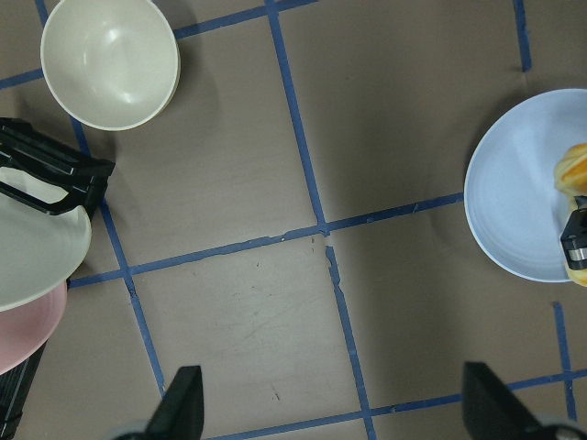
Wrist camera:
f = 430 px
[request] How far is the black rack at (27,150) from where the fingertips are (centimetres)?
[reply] ~39.2 cm
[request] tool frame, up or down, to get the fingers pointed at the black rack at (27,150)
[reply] up
